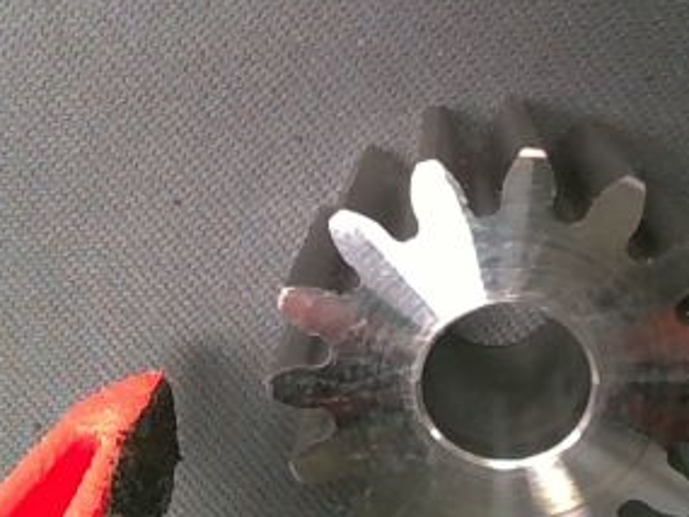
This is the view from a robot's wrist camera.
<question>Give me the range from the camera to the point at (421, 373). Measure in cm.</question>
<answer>8.4</answer>
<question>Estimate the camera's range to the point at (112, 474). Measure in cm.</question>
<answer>8.2</answer>
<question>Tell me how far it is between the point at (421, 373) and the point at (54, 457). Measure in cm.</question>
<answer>3.3</answer>
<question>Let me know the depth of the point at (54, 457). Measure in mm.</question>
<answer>84</answer>
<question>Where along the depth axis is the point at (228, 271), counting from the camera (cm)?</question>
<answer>10.8</answer>
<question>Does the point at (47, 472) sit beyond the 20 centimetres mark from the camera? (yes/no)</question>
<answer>No.</answer>
